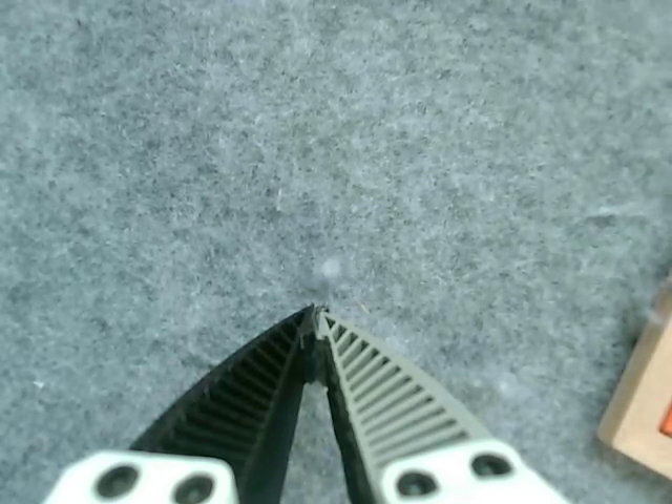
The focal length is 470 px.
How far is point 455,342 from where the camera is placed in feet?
0.438

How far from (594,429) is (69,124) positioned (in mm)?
173

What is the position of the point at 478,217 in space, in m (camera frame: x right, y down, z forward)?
(0.041, -0.010, 0.136)

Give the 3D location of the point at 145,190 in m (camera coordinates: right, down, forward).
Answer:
(-0.055, -0.018, 0.138)

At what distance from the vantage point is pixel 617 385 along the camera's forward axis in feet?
0.432

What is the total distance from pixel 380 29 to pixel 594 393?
120 mm

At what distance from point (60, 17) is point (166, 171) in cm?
5.8

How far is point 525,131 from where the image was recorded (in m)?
0.137

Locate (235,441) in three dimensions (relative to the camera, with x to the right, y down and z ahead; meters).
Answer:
(-0.018, 0.033, 0.084)

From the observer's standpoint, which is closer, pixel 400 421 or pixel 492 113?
pixel 400 421

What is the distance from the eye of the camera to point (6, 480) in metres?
0.131

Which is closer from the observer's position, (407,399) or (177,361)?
(407,399)

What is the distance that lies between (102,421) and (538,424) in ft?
0.395

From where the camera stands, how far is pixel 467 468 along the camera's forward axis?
74 mm

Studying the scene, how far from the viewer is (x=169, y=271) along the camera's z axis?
13.6cm

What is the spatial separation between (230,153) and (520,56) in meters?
0.089

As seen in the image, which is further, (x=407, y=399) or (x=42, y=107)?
(x=42, y=107)

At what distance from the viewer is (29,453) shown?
0.432 ft

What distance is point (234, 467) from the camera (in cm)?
7.8

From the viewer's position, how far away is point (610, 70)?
138 mm

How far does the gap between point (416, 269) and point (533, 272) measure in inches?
1.30
